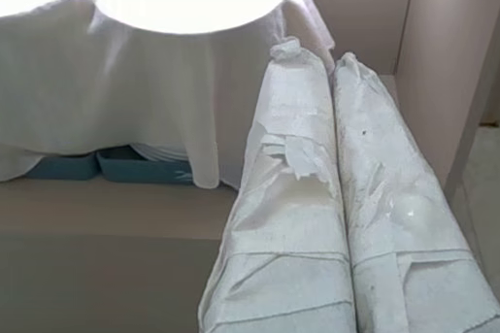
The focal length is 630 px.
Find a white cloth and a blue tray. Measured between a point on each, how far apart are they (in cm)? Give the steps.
White cloth: at (62, 51), depth ~ 75.5 cm
Blue tray: at (75, 168), depth ~ 86.4 cm
Gap across the image ~ 15.0 cm
Depth gap = 86.4 - 75.5 = 10.9 cm
Total distance = sqrt(gap across the image**2 + depth gap**2) = sqrt(15.0**2 + 10.9**2) = 18.5 cm
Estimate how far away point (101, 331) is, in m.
0.983
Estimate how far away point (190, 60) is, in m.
0.718
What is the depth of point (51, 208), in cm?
84.1
